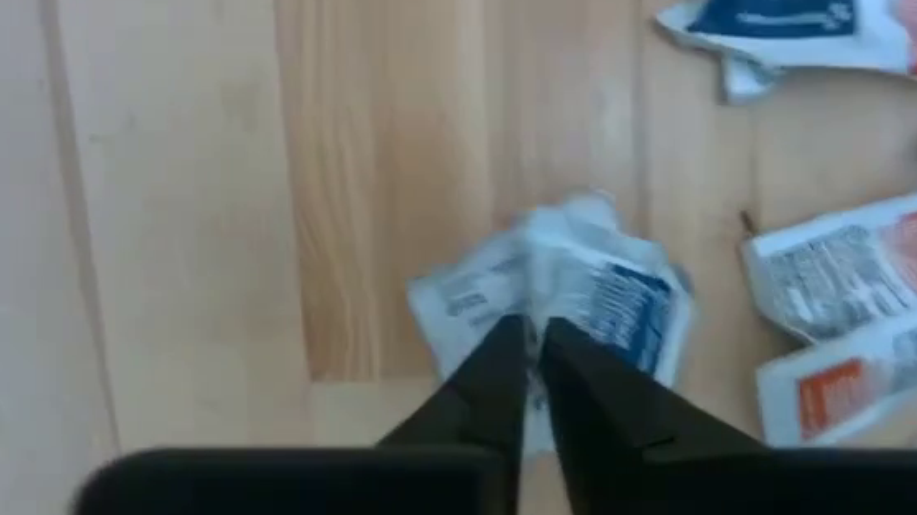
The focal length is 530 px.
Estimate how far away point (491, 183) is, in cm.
11.8
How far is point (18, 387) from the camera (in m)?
0.116
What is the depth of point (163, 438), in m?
0.118
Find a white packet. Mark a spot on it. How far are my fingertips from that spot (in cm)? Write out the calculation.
Where the fingertips would meet: at (541, 337), depth: about 10.9 cm
White packet: at (843, 270), depth: about 12.1 cm
Forward = object depth - fingertip depth = 12.1 - 10.9 = 1.2 cm
Right of the fingertips: about 7.1 cm
Down from the fingertips: about -1.3 cm
Total distance = sqrt(forward^2 + right^2 + down^2) = sqrt(1.2^2 + 7.1^2 + (-1.3)^2) = 7.3 cm
